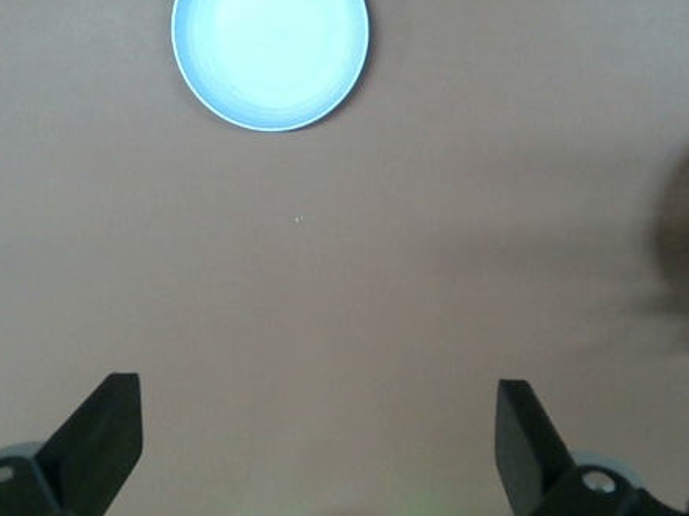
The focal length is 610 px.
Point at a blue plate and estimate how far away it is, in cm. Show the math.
Position in the image: (270, 24)
Opposite edges: (172, 29), (367, 29)
Size in pixels = 367 - 172 = 195 px
Actual size: about 19.7 cm
Depth = focal length * actual size / size in pixels = 610 * 19.7 / 195 = 61.6 cm
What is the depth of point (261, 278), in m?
0.671
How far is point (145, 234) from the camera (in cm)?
66.7
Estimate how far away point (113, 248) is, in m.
0.671
